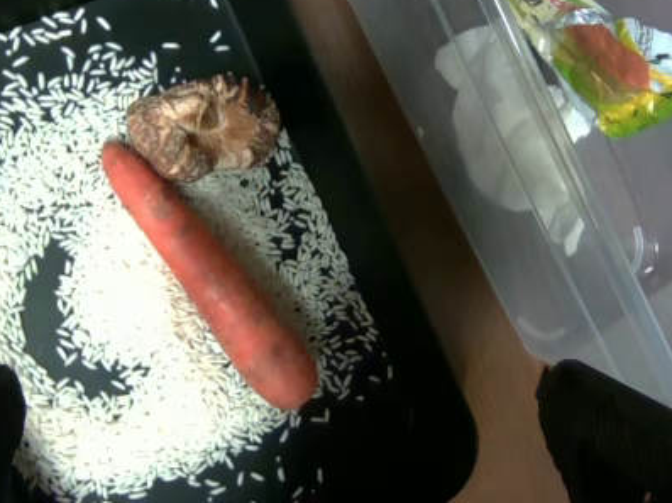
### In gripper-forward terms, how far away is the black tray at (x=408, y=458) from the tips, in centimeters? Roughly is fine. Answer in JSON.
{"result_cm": 11}

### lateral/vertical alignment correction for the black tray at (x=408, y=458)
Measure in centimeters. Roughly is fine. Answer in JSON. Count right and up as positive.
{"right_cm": 6, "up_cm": -16}

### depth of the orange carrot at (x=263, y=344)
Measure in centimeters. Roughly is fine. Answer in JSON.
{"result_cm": 22}

